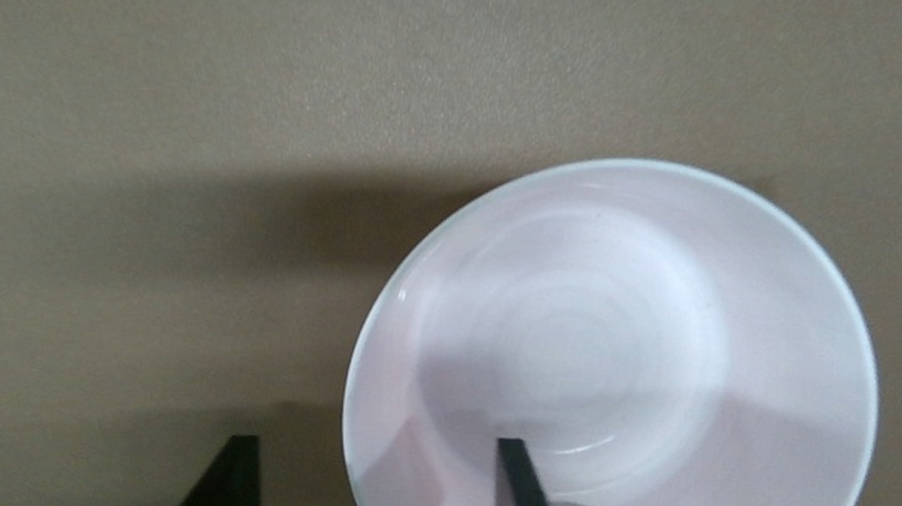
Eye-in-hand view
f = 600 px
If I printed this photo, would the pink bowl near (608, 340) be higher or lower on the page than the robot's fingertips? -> Higher.
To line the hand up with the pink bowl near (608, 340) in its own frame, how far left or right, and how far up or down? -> 6.8 centimeters right, 3.1 centimeters up.
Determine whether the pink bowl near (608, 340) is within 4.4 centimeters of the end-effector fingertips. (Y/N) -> N.
